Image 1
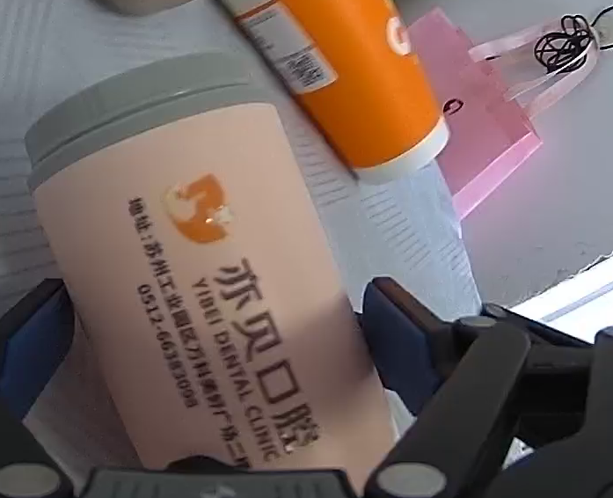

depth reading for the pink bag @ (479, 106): 950 mm
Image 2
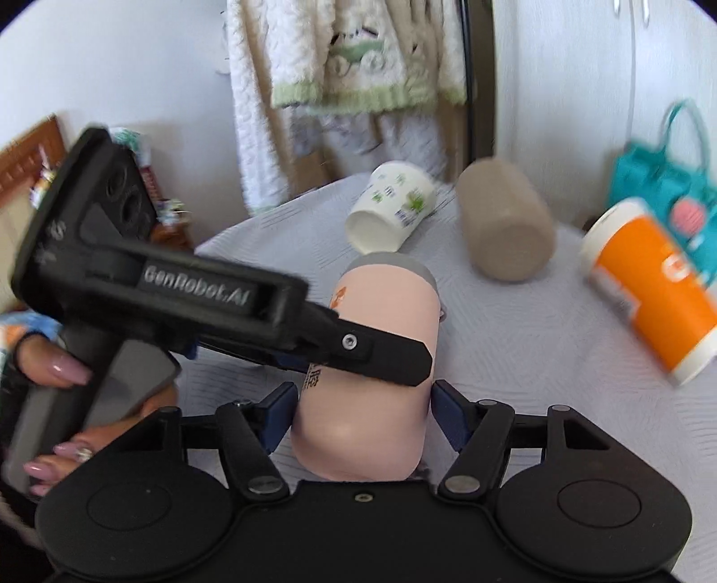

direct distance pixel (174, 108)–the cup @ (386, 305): 1364 mm
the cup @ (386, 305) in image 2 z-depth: 141 mm
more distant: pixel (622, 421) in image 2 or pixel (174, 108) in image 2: pixel (174, 108) in image 2
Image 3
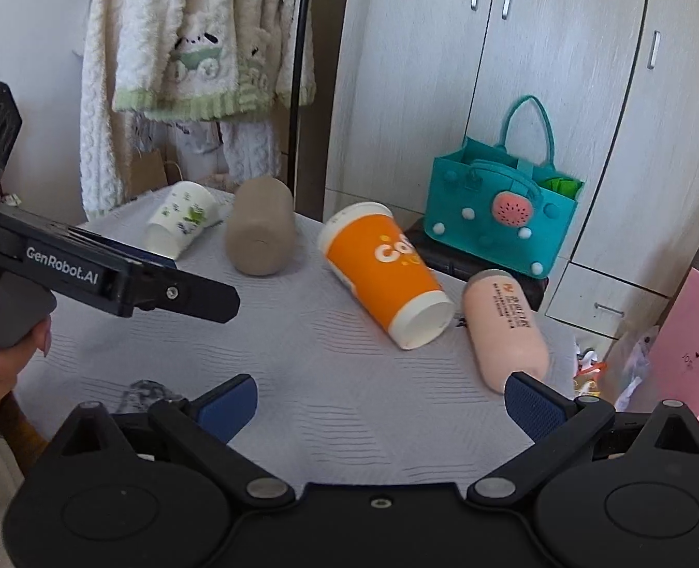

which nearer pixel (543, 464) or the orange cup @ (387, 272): pixel (543, 464)
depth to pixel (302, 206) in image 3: 1304 mm
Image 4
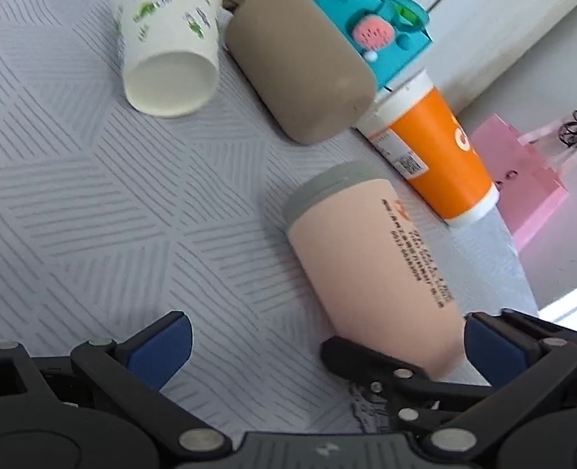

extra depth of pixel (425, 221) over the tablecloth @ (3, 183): 211 mm
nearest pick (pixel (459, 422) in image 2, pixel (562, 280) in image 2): pixel (459, 422) in image 2
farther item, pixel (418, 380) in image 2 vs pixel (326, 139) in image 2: pixel (326, 139) in image 2
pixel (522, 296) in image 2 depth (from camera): 245 mm
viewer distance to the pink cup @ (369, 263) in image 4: 193 mm
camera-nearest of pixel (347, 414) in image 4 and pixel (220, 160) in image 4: pixel (347, 414) in image 4
